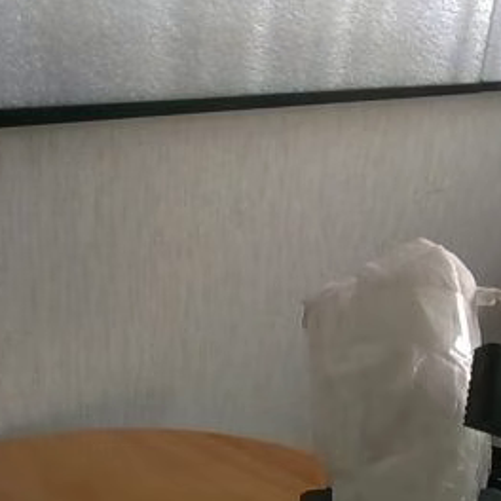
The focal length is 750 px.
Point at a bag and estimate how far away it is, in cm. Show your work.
Location: (405, 412)
Opposite edges: (312, 434), (488, 455)
Size in pixels = sqrt((488 - 312)^2 + (455 - 434)^2) = 177 px
Actual size ≈ 4.1 cm
Distance from the camera = focal length * actual size / size in pixels = 750 * 4.1 / 177 = 17.4 cm
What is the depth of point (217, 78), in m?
0.556
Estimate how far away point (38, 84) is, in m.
0.461
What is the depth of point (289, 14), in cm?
58.1
